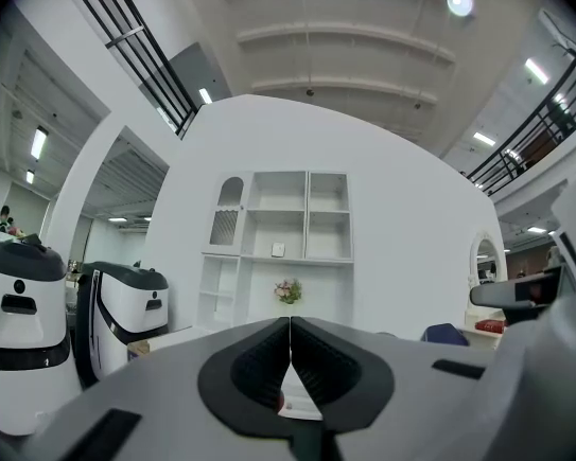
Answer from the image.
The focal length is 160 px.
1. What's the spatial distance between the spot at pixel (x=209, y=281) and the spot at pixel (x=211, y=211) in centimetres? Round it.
50 centimeters.
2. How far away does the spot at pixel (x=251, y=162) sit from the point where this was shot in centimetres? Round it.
150 centimeters.
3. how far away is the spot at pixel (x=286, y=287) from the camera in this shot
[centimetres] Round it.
94 centimeters.
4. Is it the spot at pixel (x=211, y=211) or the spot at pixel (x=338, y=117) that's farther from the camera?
The spot at pixel (x=338, y=117).
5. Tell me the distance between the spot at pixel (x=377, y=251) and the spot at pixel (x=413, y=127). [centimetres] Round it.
447 centimeters.
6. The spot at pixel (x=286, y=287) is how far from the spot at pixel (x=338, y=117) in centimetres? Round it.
190 centimeters.
